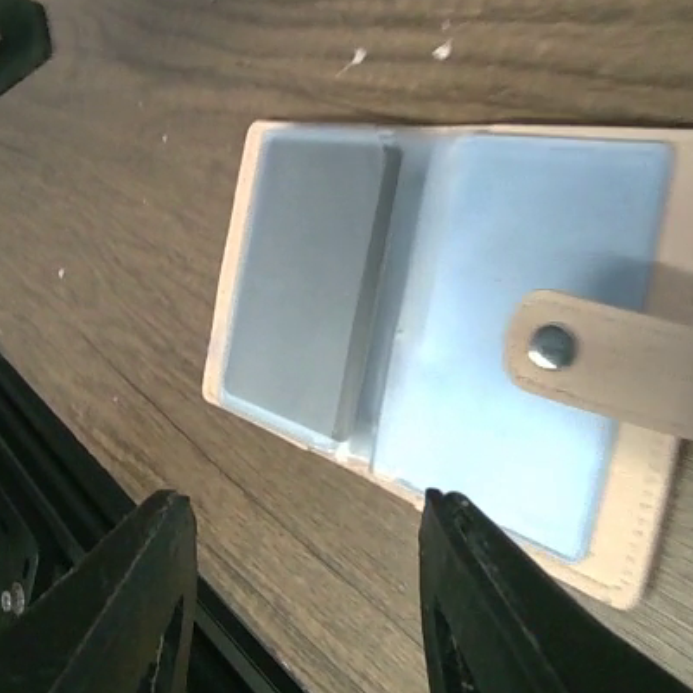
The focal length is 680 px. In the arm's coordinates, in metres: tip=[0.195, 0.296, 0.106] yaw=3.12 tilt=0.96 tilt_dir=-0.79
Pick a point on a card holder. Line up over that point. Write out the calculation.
Card holder: at (353, 344)
Spot straight below the gripper: (572, 485)
Offset right in the picture ≈ -0.061 m
Offset up in the picture ≈ 0.035 m
Picture right, in the arm's axes = (cos(yaw), sin(yaw)) = (cos(3.12), sin(3.12)) = (-1.000, 0.022)
Picture up, in the arm's axes = (-sin(yaw), cos(yaw)) = (-0.022, -1.000)
Move = offset right × picture right + offset up × picture up = -0.061 × (-1.000, 0.022) + 0.035 × (-0.022, -1.000) = (0.060, -0.036) m
New position = tip + move = (0.195, 0.296) + (0.060, -0.036) = (0.255, 0.260) m
Length of the move = √(0.060² + (-0.036)²) = 0.070 m
Already lined up (within 0.02 m)? 0.070 ≥ 0.02, so no
